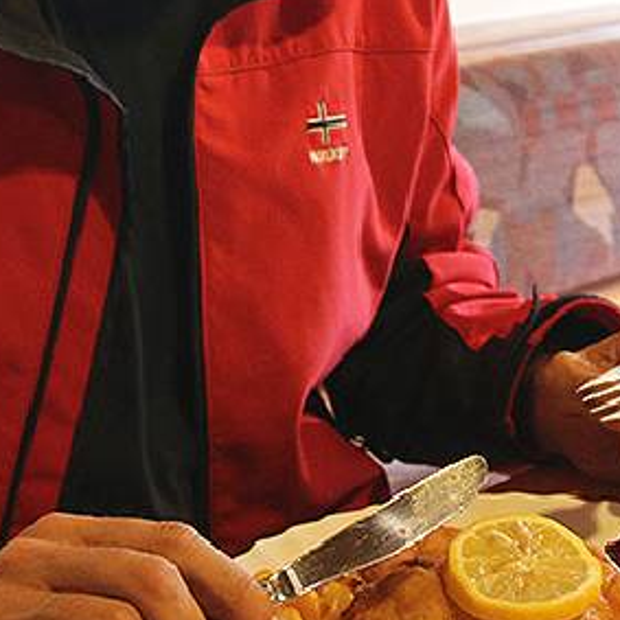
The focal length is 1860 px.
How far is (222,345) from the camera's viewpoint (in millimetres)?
1366

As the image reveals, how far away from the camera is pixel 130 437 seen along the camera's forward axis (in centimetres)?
134

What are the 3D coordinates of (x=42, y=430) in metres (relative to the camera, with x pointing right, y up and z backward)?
(-0.18, -0.08, -1.28)

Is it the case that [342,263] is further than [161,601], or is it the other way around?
[342,263]

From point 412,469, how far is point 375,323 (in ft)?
2.11

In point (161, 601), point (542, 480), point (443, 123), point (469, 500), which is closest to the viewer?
point (161, 601)

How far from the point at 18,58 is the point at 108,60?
0.44 ft

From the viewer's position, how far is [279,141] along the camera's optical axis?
1382 mm

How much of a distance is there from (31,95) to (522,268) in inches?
58.6

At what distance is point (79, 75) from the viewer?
120 centimetres

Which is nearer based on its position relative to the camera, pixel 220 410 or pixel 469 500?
pixel 469 500

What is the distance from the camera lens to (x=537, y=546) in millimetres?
985

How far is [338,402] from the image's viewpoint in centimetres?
158

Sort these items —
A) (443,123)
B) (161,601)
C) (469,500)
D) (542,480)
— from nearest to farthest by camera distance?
(161,601)
(469,500)
(542,480)
(443,123)

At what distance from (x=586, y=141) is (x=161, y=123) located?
1511 millimetres

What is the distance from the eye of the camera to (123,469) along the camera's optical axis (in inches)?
52.7

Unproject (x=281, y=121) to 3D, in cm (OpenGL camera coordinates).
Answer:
(-2, 14, -139)

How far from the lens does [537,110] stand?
265 cm

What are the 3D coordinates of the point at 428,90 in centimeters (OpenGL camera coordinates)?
(10, 18, -153)

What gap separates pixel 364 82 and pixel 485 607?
65 centimetres

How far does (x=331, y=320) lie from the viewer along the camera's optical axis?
1.43m

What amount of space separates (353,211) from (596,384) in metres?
0.27

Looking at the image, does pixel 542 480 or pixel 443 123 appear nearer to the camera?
pixel 542 480
